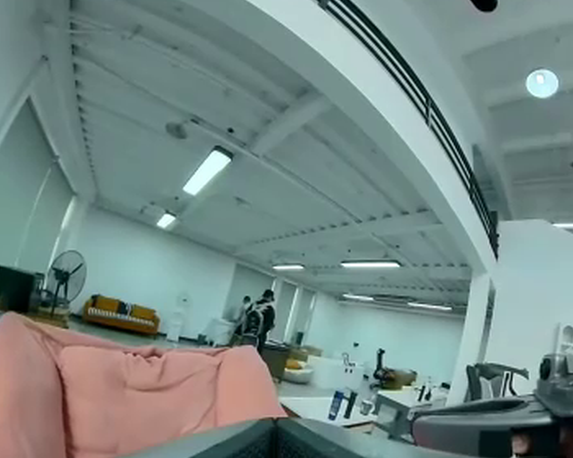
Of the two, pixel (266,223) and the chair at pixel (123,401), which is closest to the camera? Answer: the chair at pixel (123,401)
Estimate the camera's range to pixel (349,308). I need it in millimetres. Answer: 6105mm
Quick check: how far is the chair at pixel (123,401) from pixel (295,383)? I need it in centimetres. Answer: 500cm
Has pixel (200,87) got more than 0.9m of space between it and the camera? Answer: yes
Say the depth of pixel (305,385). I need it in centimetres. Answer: 440cm
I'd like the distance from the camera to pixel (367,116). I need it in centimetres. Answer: 167cm
